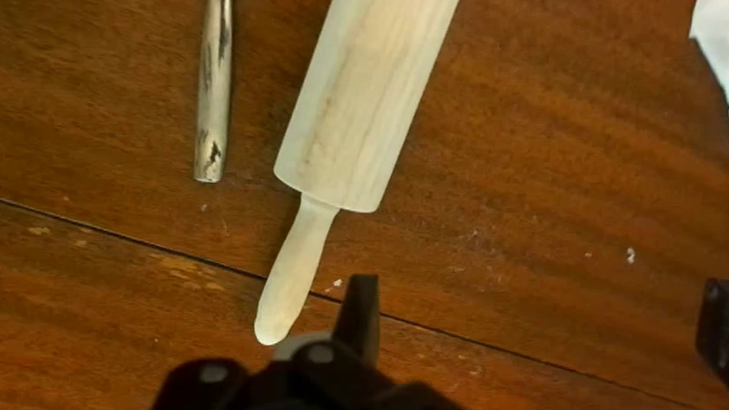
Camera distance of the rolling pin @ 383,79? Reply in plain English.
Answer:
The camera is 31.1 cm from the rolling pin @ 383,79.
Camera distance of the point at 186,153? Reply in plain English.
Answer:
The camera is 33.6 cm from the point at 186,153.
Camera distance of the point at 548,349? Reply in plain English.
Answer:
The camera is 39.3 cm from the point at 548,349.
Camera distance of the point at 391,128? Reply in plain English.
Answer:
The camera is 31.9 cm from the point at 391,128.
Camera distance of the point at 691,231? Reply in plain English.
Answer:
The camera is 38.5 cm from the point at 691,231.
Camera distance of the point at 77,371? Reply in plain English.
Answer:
The camera is 35.8 cm from the point at 77,371.
